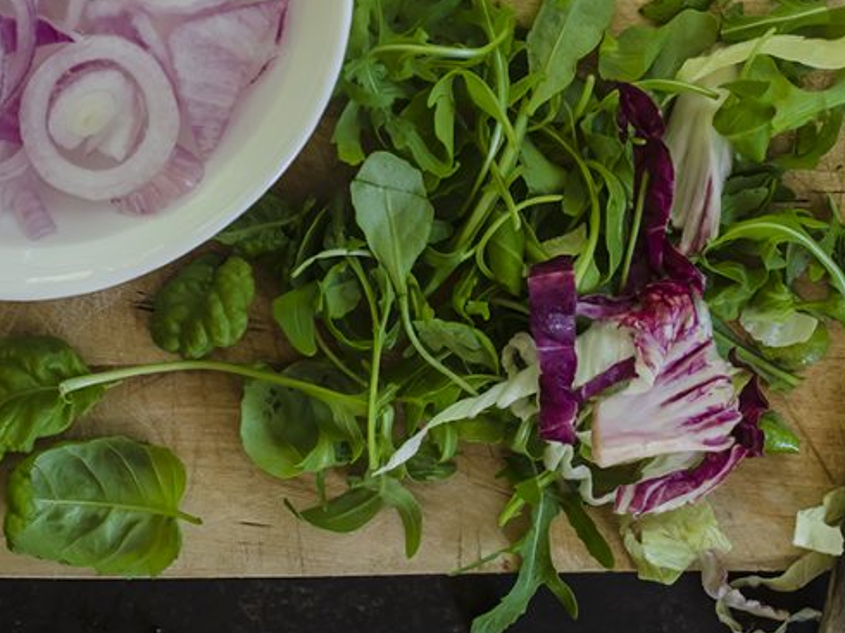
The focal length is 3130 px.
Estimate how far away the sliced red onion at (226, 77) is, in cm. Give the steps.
Opposite edges: (207, 15), (207, 157)
Actual span ~ 3.9 cm
Apparent span = 157 - 15 = 142 px
Depth = focal length * actual span / apparent span = 3130 * 3.9 / 142 = 86.0 cm
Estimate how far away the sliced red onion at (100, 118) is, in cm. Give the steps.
Opposite edges: (100, 35), (100, 202)
Actual span ~ 4.5 cm
Apparent span = 202 - 35 = 167 px
Depth = focal length * actual span / apparent span = 3130 * 4.5 / 167 = 84.3 cm
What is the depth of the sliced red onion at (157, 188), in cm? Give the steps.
Opposite edges: (125, 213), (196, 155)
Actual span ~ 2.5 cm
Apparent span = sqrt((196 - 125)**2 + (213 - 155)**2) = 92 px
Depth = focal length * actual span / apparent span = 3130 * 2.5 / 92 = 85.1 cm
